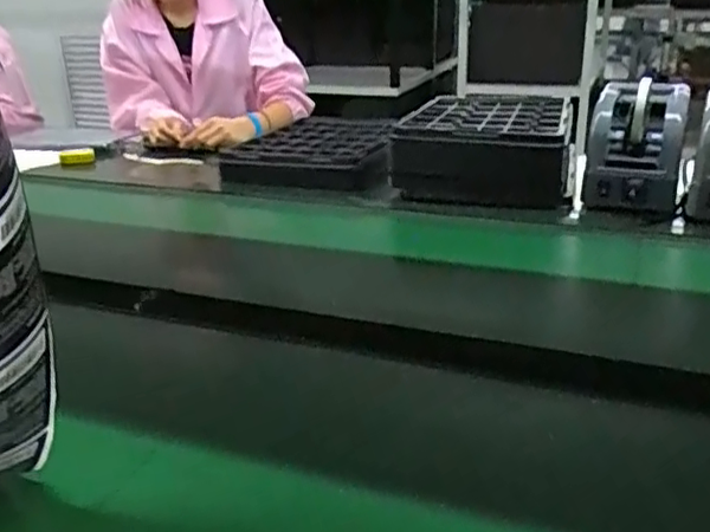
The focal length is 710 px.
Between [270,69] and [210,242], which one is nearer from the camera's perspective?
[210,242]

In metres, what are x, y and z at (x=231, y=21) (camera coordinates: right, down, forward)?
(-0.305, -0.603, 1.754)

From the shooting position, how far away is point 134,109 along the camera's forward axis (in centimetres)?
183.1

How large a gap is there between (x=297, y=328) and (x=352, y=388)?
0.109 metres

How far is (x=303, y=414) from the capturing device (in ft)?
1.960

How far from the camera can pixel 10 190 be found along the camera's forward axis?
0.936ft

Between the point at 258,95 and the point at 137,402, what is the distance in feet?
3.938

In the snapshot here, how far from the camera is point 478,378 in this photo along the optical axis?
1.917 feet

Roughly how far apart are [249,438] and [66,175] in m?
0.813

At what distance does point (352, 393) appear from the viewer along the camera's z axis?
0.593m

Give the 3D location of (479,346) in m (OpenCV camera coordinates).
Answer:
(0.105, 0.068, 0.598)

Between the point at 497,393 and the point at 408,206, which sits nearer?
the point at 497,393

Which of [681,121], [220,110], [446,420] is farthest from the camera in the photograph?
[220,110]

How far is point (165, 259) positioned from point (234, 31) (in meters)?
0.986

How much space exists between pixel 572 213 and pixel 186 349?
54.4 cm

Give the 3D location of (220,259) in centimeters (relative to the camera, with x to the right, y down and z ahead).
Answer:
(-18.3, -0.9, 96.8)

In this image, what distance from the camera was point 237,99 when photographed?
164.5 cm

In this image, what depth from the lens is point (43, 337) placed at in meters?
0.356

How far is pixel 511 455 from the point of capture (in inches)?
22.04

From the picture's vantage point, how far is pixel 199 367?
68.5 centimetres

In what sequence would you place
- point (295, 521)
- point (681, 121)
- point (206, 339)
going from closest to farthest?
point (295, 521)
point (206, 339)
point (681, 121)

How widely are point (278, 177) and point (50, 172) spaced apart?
440 millimetres
